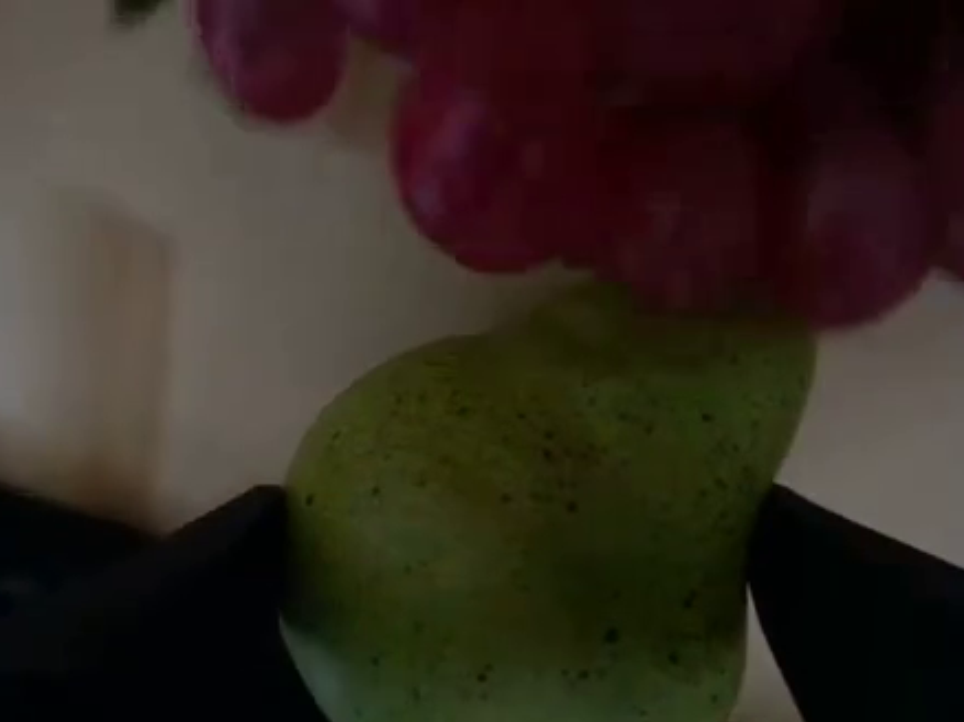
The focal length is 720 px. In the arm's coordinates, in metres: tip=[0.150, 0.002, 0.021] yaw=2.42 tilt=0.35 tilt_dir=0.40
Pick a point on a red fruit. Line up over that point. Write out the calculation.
Red fruit: pixel (491, 161)
Spot straight below the gripper: (526, 527)
Error right in the image ≈ -0.006 m
Error up in the image ≈ 0.058 m
Image right, in the arm's axes = (cos(yaw), sin(yaw)) = (cos(2.42), sin(2.42)) = (-0.751, 0.661)
Image up, in the arm's axes = (-sin(yaw), cos(yaw)) = (-0.661, -0.751)
Move = error right * image right + error up * image up = -0.006 * (-0.751, 0.661) + 0.058 * (-0.661, -0.751) = (-0.034, -0.048) m
Target = tip + move = (0.150, 0.002) + (-0.034, -0.048) = (0.116, -0.046) m
Distance to move = sqrt((-0.034)^2 + (-0.048)^2) = 0.059 m
Lined up before moving (within 0.02 m)? 0.059 >= 0.02, so no
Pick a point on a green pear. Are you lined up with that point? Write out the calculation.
Green pear: pixel (531, 474)
Spot straight below the gripper: (526, 527)
Error right in the image ≈ 0.001 m
Error up in the image ≈ 0.022 m
Image right, in the arm's axes = (cos(yaw), sin(yaw)) = (cos(2.42), sin(2.42)) = (-0.751, 0.661)
Image up, in the arm's axes = (-sin(yaw), cos(yaw)) = (-0.661, -0.751)
Move = error right * image right + error up * image up = 0.001 * (-0.751, 0.661) + 0.022 * (-0.661, -0.751) = (-0.015, -0.016) m
Target = tip + move = (0.150, 0.002) + (-0.015, -0.016) = (0.135, -0.014) m
Distance to move = sqrt((-0.015)^2 + (-0.016)^2) = 0.022 m
Lined up (within 0.02 m)? 0.022 >= 0.02, so no
